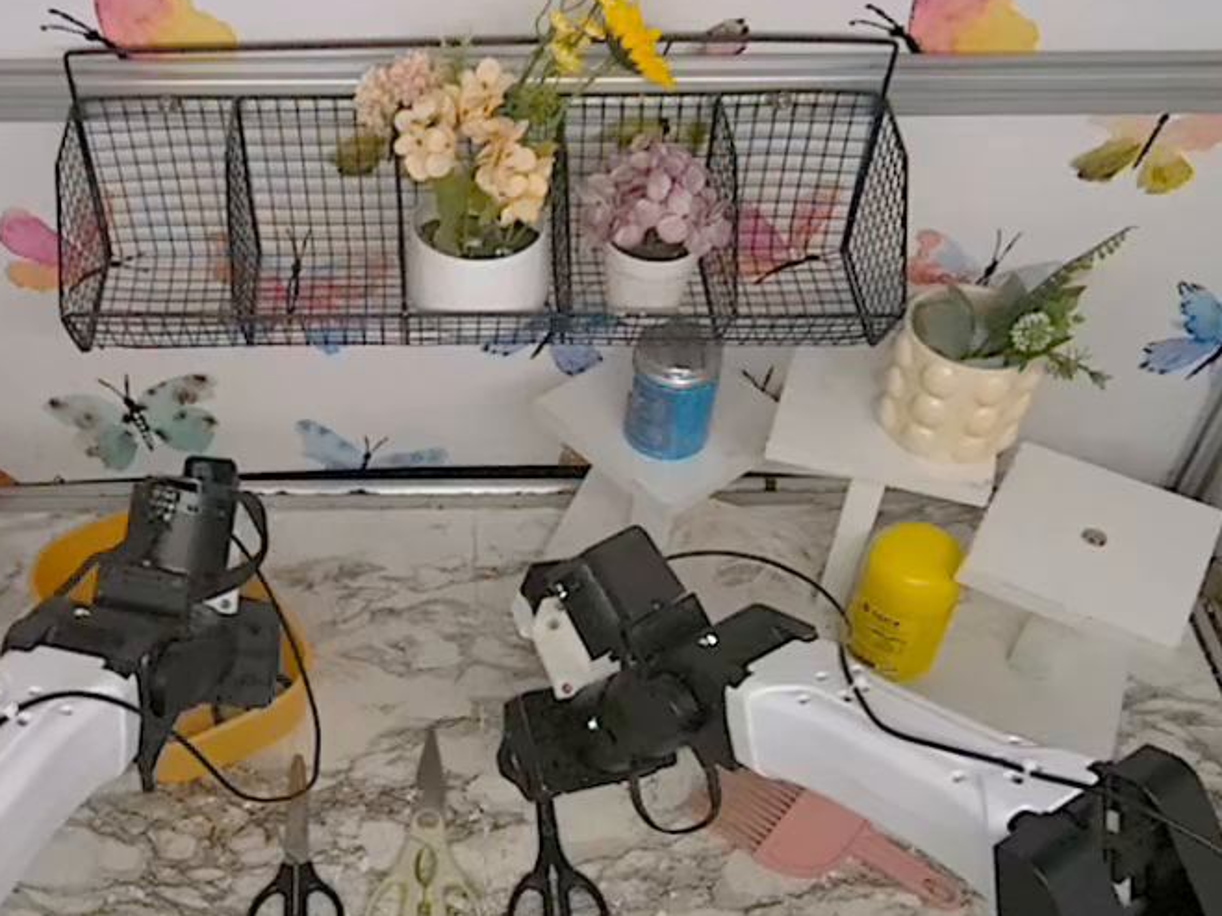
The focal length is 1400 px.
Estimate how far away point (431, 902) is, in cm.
98.2
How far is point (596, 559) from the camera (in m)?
0.781
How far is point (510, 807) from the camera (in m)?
1.036
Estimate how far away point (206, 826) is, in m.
1.031
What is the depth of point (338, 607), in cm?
116.6
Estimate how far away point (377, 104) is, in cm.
91.1
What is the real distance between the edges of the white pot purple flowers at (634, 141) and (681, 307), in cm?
11.2
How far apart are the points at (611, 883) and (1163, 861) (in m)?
0.466
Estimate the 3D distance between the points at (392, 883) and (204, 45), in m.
0.594
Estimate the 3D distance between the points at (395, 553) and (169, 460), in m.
0.234
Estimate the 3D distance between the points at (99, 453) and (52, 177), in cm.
38.4
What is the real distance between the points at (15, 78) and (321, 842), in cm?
56.6
